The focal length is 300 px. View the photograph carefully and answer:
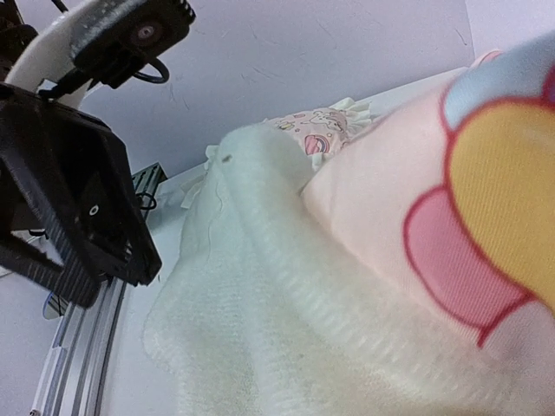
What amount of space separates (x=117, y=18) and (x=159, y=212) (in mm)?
380

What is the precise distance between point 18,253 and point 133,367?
183 mm

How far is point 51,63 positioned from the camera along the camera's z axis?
95 mm

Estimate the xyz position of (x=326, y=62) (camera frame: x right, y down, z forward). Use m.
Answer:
(0.104, -0.278, 0.515)

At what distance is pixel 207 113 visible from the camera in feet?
1.726

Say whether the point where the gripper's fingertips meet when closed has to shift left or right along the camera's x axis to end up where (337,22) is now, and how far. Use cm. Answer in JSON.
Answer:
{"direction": "right", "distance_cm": 12.3}

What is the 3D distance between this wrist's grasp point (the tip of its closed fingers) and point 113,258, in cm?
8.7

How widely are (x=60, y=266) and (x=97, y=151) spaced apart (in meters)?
0.072

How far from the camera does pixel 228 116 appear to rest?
1.758 feet

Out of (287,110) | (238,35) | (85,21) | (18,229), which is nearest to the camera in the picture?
(85,21)

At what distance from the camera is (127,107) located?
1.620ft

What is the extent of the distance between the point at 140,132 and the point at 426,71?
61.5cm

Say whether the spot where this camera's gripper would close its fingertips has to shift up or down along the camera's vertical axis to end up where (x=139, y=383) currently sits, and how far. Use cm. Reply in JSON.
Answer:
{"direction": "down", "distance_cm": 9.2}

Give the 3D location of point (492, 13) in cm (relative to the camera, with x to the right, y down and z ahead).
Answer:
(46.0, -40.9, 40.9)

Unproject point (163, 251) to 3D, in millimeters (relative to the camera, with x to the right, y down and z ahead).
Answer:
(-133, 52, 348)

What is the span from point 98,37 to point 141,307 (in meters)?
0.262

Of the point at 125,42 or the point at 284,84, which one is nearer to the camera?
the point at 125,42

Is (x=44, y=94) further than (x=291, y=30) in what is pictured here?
No

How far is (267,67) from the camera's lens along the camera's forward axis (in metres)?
0.502

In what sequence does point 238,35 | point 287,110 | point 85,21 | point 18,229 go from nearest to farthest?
point 85,21 → point 18,229 → point 238,35 → point 287,110

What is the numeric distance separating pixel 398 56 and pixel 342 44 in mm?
130

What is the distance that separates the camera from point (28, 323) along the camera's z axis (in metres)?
0.301

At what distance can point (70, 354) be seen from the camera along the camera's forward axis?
233 millimetres

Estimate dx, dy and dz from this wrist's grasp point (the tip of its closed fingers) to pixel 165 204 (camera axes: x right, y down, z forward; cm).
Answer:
(-17.3, -5.8, 36.7)

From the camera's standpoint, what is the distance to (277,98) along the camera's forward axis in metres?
0.534

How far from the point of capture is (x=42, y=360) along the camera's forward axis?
9.12 inches

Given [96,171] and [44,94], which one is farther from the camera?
[96,171]
